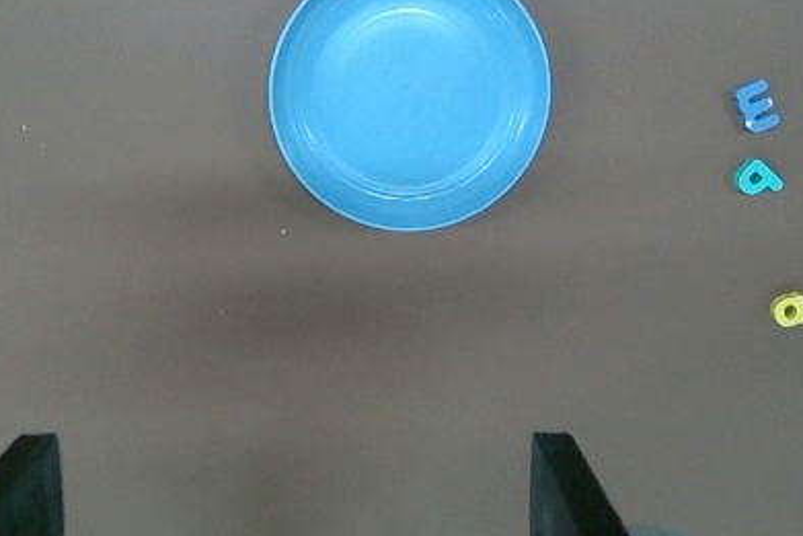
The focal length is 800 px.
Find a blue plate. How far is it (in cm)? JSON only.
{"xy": [409, 70], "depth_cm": 57.5}
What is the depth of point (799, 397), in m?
0.627
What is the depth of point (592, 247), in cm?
60.5
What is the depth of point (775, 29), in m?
0.575
